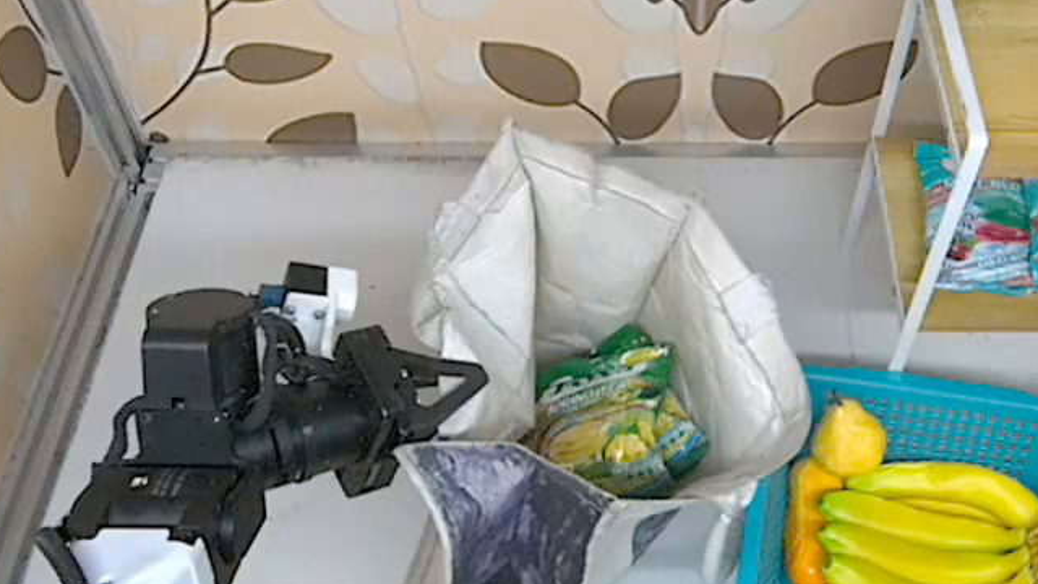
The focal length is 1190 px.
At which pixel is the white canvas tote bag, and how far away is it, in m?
(644, 383), 0.911 m
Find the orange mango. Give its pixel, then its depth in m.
(810, 479), 0.939 m
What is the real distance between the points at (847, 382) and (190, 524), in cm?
52.0
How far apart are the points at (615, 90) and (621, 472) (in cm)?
48.2
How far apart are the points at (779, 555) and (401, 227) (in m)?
0.383
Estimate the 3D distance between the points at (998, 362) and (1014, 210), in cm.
19.0
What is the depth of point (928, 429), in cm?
94.8
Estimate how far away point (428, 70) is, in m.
1.186
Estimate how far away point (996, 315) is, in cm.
89.4
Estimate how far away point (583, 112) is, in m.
1.232
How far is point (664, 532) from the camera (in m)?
0.869
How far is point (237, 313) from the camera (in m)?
0.650
